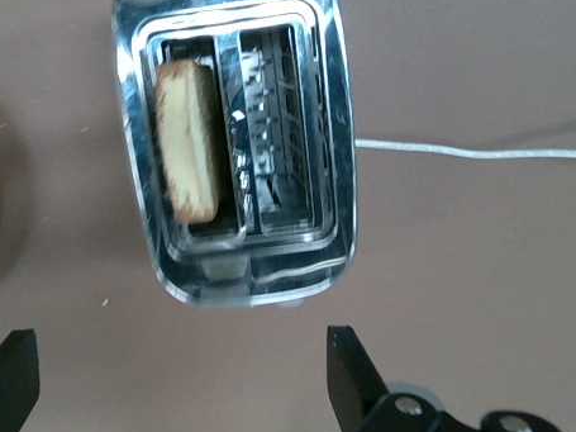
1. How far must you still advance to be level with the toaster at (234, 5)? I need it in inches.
About 6.5 in, forward only.
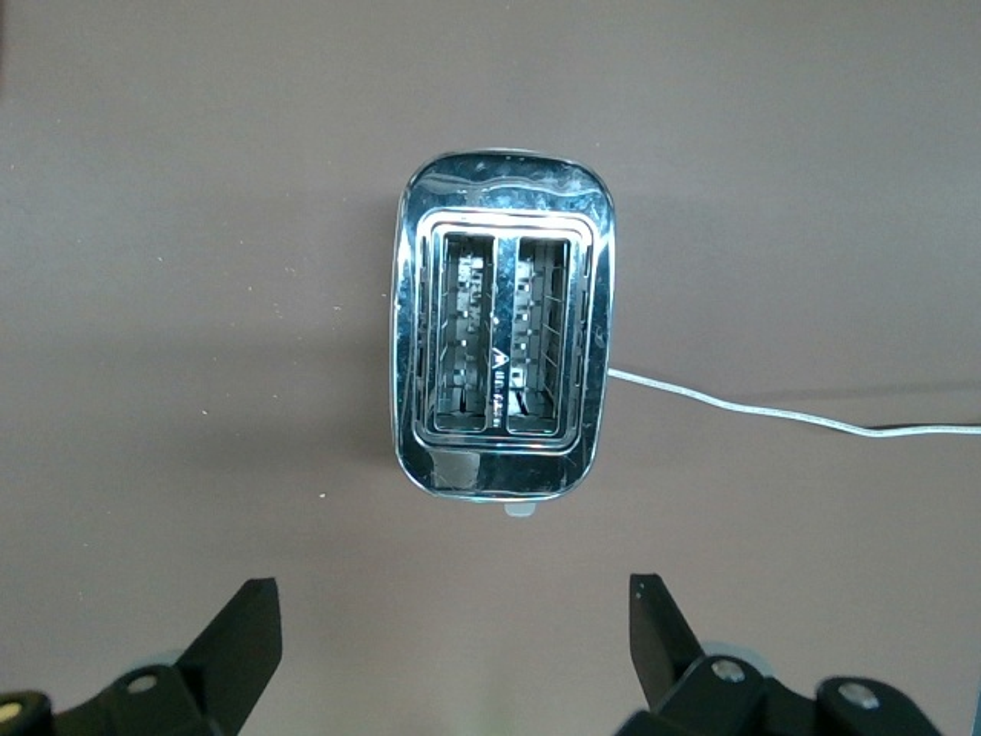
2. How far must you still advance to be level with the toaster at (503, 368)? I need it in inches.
About 10.3 in, forward only.
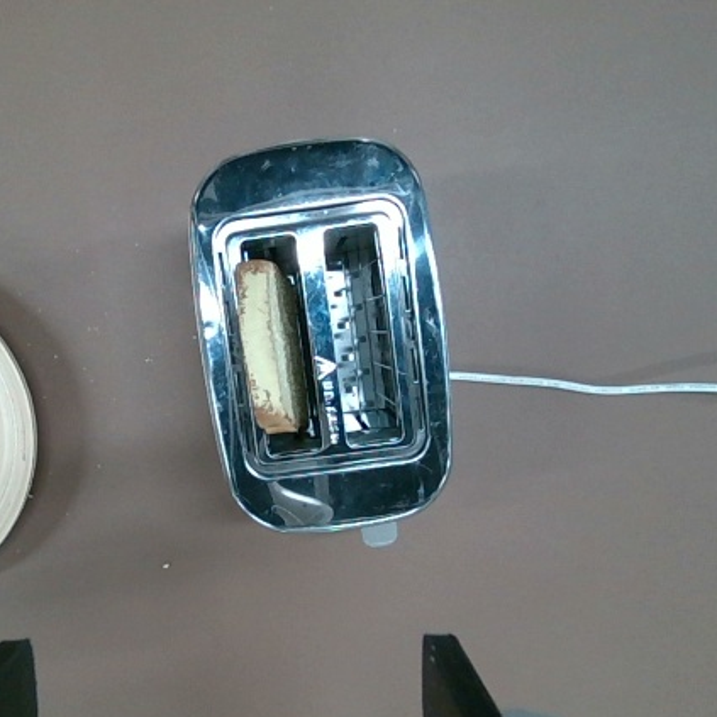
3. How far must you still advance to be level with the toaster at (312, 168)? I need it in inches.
About 10.3 in, forward only.
